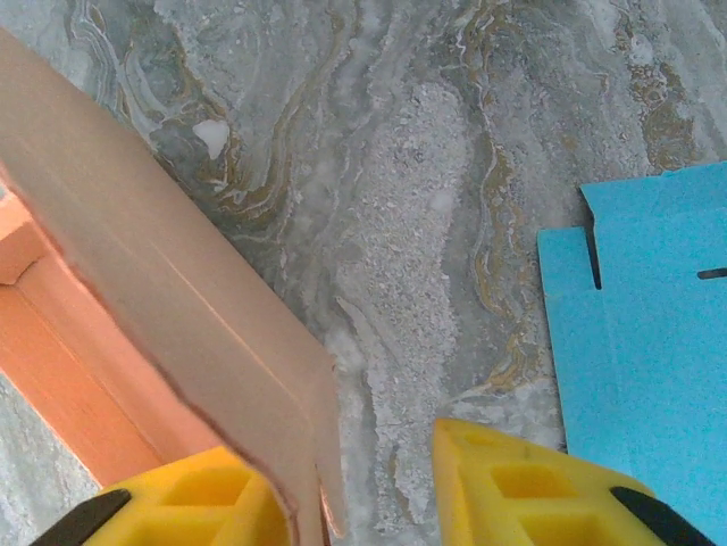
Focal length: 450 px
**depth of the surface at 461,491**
6.8 cm.

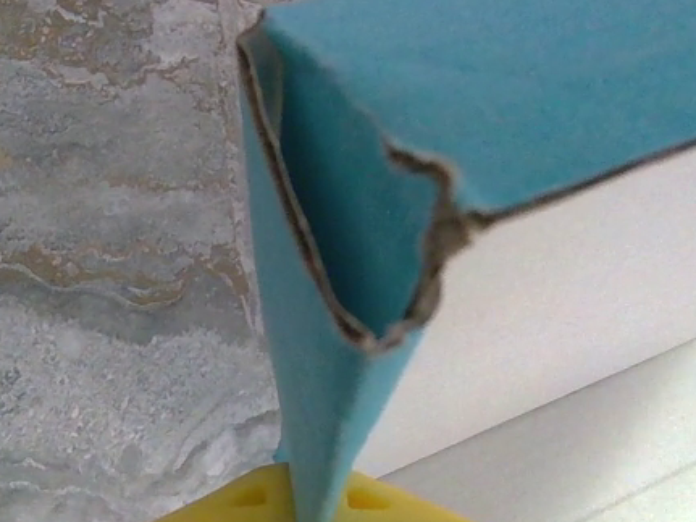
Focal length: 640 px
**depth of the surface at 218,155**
31.8 cm.

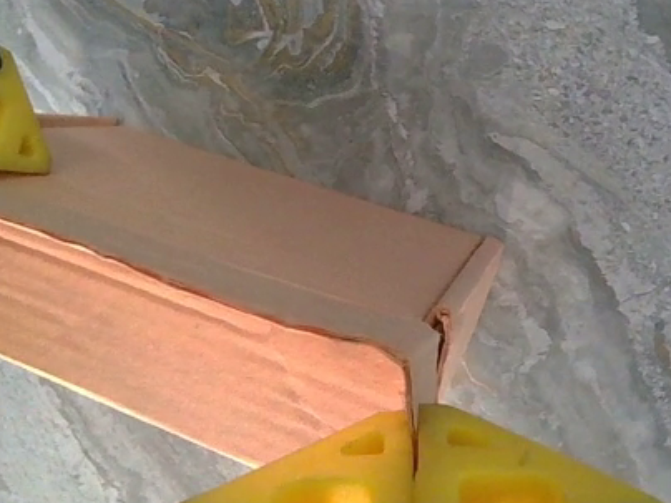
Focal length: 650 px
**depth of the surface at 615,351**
20.6 cm.

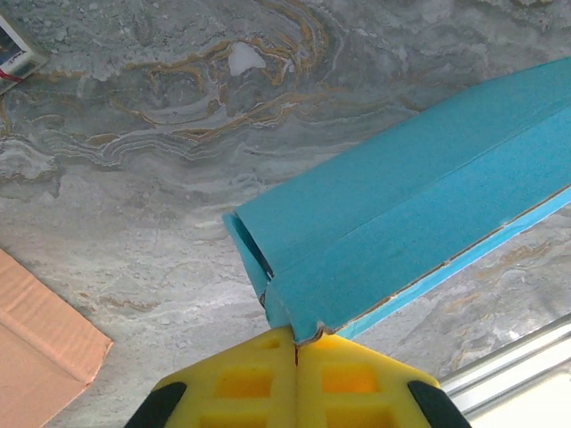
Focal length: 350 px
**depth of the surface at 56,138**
19.3 cm.

